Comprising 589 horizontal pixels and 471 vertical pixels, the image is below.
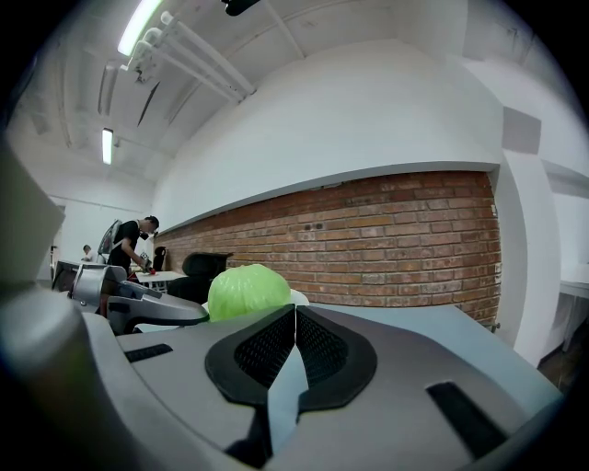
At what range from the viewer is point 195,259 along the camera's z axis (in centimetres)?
63.6

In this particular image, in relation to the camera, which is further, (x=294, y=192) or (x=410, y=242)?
(x=294, y=192)

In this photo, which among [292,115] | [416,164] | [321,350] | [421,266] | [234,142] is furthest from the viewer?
[234,142]

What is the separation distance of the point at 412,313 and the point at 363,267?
1.033 feet

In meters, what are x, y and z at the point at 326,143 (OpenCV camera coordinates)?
(0.158, -0.490, 0.644)

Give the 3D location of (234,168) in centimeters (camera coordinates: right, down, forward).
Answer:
(-48.6, -52.6, 97.4)

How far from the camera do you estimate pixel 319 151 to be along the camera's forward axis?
0.656 meters

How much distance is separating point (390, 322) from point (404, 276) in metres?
0.232

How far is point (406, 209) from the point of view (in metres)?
0.565

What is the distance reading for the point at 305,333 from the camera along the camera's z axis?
0.090m

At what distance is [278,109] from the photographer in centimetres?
84.0

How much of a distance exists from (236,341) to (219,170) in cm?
136.7

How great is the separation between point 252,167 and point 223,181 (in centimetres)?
33.6

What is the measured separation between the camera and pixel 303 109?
735 millimetres

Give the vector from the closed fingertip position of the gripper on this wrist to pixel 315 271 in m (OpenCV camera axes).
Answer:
(0.111, 0.146, 0.643)

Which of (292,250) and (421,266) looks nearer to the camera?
(421,266)

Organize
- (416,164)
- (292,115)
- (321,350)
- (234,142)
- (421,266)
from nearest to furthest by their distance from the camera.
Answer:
(321,350) < (416,164) < (421,266) < (292,115) < (234,142)

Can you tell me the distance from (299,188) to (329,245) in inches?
14.14

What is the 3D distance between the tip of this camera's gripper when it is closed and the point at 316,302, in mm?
705

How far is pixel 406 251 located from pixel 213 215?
1544 mm

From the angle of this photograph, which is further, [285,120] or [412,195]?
[285,120]

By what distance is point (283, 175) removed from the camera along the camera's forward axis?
745mm

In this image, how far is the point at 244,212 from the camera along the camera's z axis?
1048mm

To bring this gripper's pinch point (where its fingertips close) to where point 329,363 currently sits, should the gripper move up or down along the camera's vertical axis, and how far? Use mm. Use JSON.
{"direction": "down", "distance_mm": 19}

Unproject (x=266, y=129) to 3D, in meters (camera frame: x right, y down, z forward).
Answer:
(-0.220, -0.786, 0.864)

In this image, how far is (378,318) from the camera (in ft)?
1.568

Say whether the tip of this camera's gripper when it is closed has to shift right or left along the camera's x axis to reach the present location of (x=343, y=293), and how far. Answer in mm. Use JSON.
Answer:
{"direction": "right", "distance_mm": 251}
